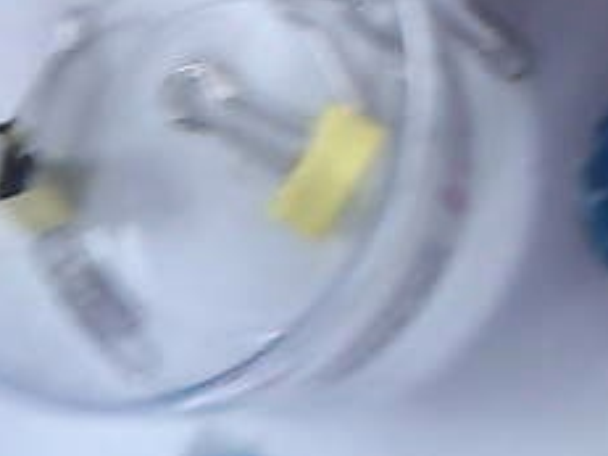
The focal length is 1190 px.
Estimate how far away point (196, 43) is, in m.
0.252
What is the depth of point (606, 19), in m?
0.234
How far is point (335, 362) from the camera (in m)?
0.240
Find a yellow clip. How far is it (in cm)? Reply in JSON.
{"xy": [348, 141], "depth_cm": 23.2}
